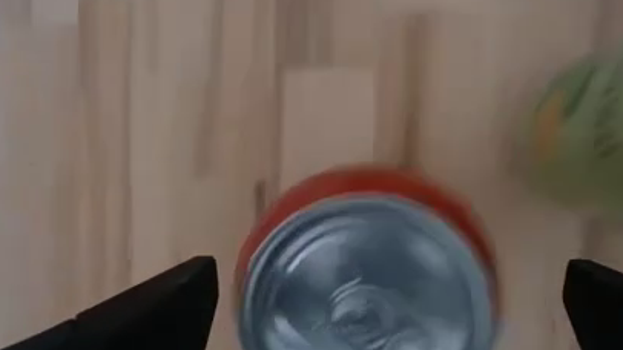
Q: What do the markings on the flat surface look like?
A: It has a wood-grain look, with pale and darker brown strips running side by side.
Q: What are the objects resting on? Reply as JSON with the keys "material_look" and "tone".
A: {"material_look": "wood", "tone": "light brown"}
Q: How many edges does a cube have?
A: A cube has 12 edges.
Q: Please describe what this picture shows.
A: A can with a silver top and a red side is seen from above, between two black gripper fingers. A rounded green object with an orange patch is partly in view on the right. The image is rather blurry.
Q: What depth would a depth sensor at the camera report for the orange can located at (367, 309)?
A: The orange can located at (367, 309) sits about 105 millimeters away.
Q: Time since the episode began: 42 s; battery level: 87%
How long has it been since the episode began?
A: 42 s
